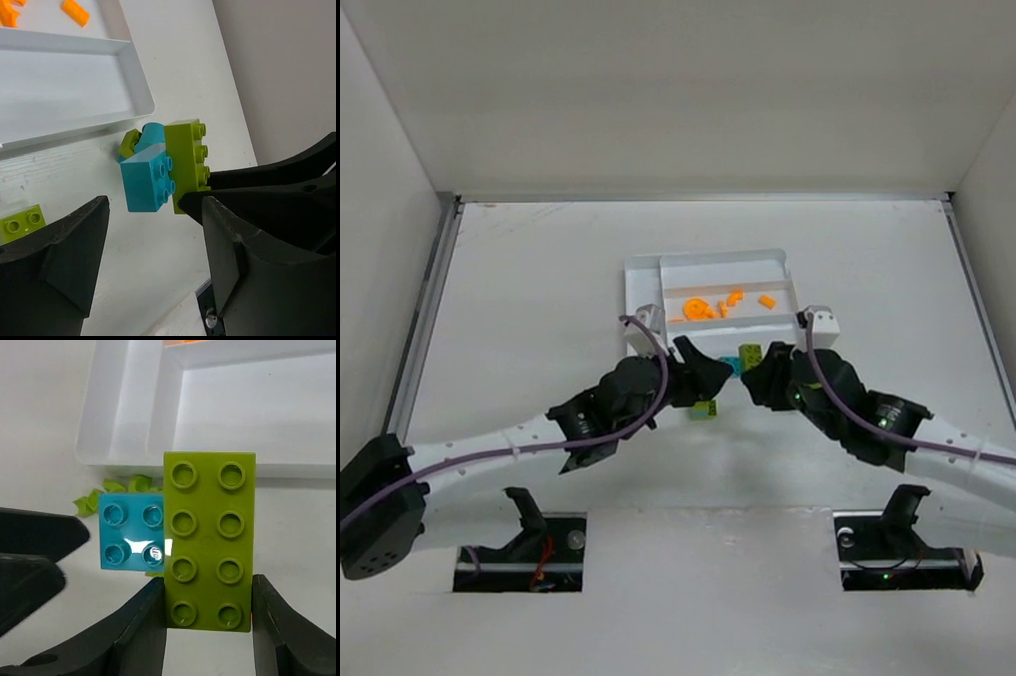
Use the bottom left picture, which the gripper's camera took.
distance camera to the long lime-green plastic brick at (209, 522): 0.130 metres
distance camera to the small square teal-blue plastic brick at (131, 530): 0.157 metres
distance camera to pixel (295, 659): 0.065 metres
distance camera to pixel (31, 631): 0.413 metres
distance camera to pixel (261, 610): 0.104 metres
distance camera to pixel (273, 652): 0.077 metres
